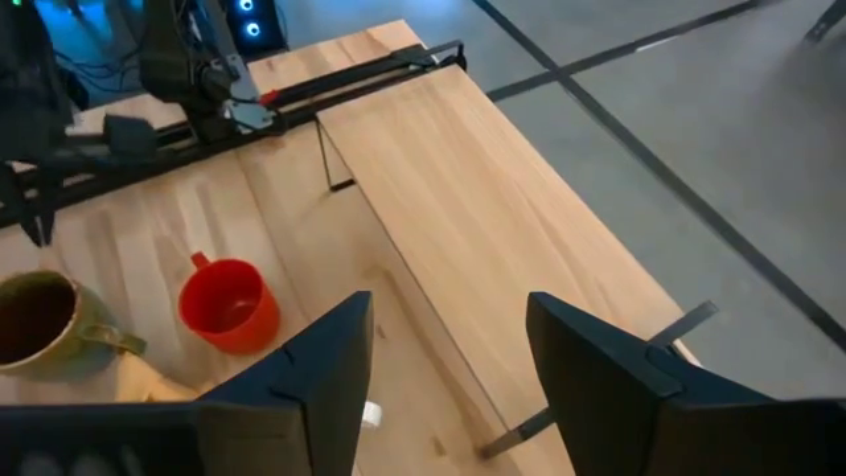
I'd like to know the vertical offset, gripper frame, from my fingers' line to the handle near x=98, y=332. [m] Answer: 0.170 meters down
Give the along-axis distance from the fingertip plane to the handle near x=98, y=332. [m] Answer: ~0.250 meters
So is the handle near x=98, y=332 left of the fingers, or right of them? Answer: Left
